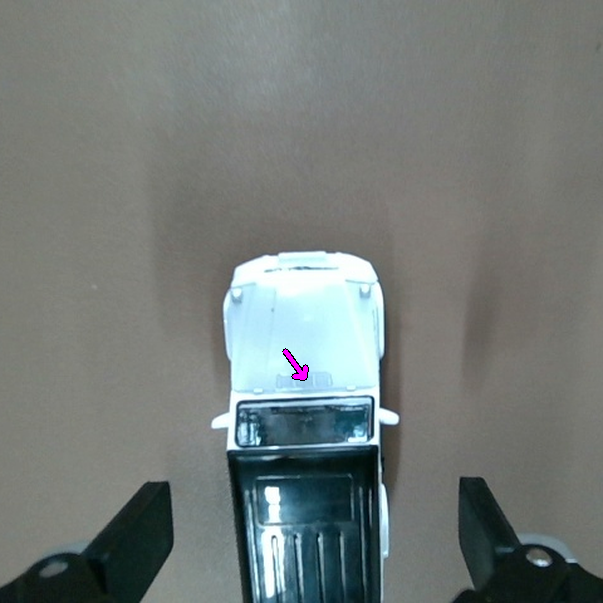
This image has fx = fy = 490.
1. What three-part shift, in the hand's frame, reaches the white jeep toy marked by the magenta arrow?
0.3cm to the left, 4.2cm up and 1.1cm back
